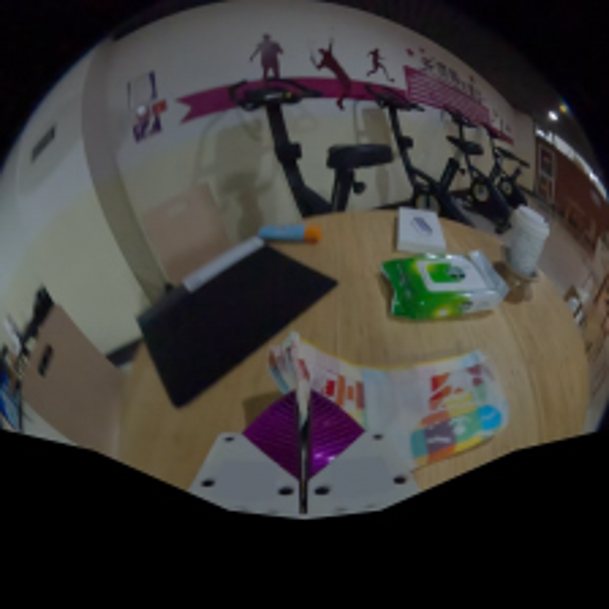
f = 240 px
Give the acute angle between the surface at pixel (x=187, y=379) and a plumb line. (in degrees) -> 88
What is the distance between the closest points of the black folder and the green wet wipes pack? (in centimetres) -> 7.9
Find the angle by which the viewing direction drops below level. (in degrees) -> 43
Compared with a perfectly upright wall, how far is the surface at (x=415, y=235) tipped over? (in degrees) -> 87
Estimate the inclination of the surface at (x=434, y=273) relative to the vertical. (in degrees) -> 85
